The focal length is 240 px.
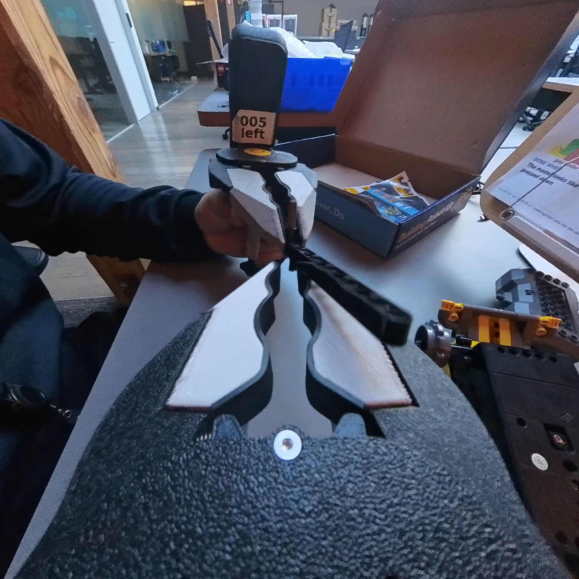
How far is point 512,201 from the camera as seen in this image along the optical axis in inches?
11.15

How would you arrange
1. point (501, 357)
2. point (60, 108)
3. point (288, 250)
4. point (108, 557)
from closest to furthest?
point (108, 557)
point (288, 250)
point (501, 357)
point (60, 108)

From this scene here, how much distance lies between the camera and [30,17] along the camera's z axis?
1.864ft

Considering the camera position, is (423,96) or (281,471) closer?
(281,471)

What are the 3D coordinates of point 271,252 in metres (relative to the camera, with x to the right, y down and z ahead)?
(-0.019, -0.039, 0.256)

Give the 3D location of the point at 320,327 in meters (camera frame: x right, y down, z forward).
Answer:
(0.011, 0.014, 0.089)

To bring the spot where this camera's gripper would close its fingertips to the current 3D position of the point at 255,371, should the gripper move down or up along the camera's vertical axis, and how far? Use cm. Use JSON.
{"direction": "down", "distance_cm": 3.8}

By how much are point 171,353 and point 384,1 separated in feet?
2.36

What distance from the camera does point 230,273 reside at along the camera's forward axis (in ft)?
1.02

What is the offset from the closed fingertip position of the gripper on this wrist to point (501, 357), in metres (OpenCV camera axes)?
(0.145, 0.060, 0.014)

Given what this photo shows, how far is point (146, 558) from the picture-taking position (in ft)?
0.12

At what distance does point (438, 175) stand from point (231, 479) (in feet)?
1.76

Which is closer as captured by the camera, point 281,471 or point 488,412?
point 281,471

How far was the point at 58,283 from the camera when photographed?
127.5 centimetres

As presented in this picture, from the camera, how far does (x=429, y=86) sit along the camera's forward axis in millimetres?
437

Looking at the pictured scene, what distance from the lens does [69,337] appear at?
33.6 cm

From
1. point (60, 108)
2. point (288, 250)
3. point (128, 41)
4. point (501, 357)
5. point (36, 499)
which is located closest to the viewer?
point (288, 250)

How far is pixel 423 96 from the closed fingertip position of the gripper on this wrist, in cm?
51.1

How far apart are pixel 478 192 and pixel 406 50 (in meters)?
0.30

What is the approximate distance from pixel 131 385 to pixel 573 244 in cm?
35.9

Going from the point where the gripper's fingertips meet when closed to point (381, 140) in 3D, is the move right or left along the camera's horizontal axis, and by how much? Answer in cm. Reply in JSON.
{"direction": "right", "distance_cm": 18.9}

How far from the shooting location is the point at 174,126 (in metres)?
3.58

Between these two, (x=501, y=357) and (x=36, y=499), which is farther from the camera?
(x=36, y=499)

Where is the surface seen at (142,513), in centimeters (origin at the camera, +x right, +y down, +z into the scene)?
(-2.6, 3.9, 4.2)

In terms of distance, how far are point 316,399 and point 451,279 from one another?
0.31m

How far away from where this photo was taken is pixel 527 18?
0.34 m

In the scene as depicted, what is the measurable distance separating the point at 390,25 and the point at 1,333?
76.8cm
